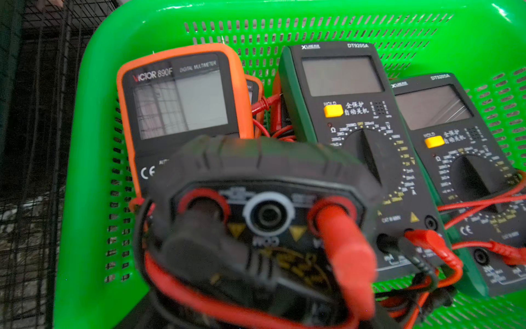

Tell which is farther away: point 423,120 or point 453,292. point 423,120
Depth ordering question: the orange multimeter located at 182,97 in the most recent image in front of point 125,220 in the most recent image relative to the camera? yes
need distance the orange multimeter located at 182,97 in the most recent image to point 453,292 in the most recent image 0.224m
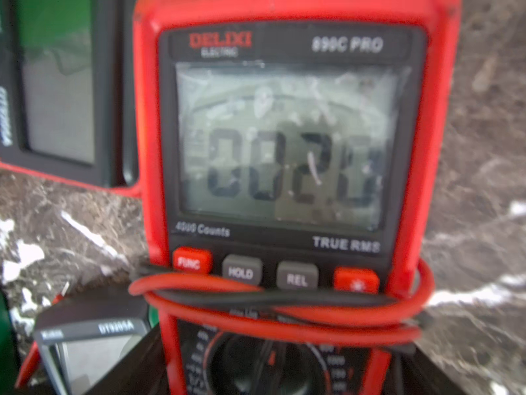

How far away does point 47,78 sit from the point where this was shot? 0.086m
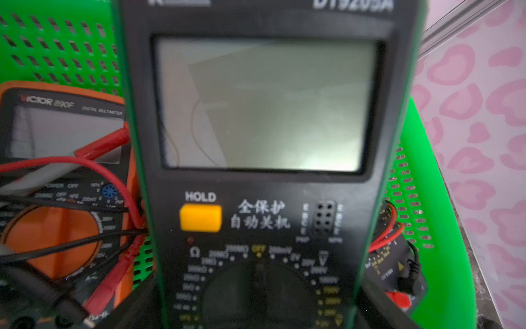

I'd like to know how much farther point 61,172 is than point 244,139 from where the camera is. 0.054m
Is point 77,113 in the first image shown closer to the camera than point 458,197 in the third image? yes
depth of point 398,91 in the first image 0.169m
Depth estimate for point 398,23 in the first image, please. 0.167m
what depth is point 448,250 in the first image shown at 0.098m
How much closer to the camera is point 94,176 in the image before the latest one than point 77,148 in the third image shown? 0.028m
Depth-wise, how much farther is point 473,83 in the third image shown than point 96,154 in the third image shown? 0.251m
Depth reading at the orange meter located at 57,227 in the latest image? 0.105m
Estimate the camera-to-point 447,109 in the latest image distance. 0.397m
